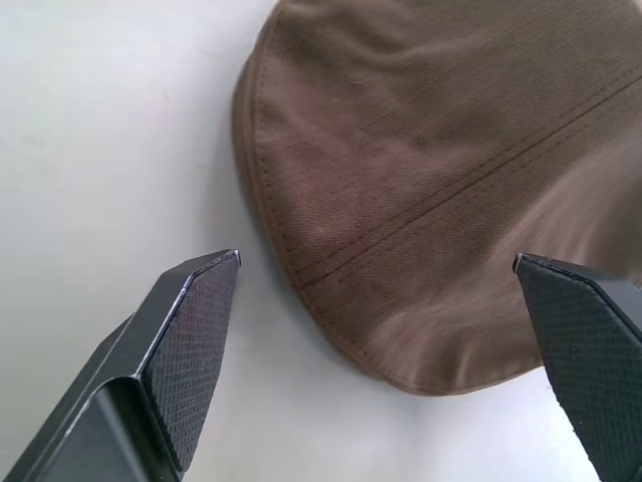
1. Tell me the distance from the viewpoint to the cap at (430,171).
11.4 cm
2. Which has the larger distance to the camera, the point at (159,240) or the point at (179,371)?
The point at (159,240)
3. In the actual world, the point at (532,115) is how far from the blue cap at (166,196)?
Not in view
